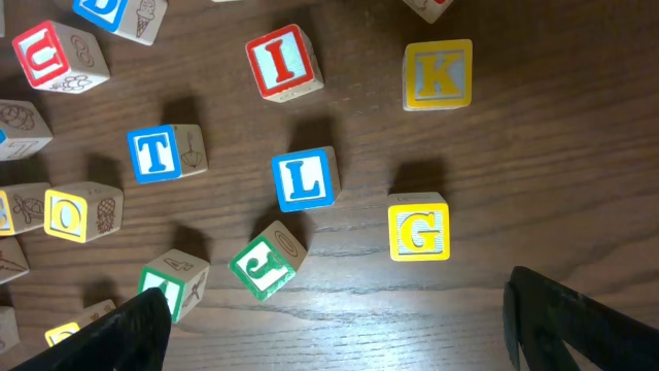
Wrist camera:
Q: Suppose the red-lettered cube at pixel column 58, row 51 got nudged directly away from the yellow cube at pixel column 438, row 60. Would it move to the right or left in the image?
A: left
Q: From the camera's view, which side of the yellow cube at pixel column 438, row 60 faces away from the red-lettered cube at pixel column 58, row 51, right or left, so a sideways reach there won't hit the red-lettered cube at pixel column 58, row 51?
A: right
